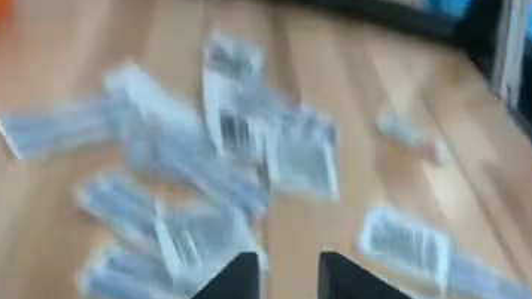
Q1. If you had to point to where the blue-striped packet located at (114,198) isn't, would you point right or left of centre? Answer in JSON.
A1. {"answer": "right"}

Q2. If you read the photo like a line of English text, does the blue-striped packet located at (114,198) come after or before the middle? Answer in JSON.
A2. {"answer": "before"}

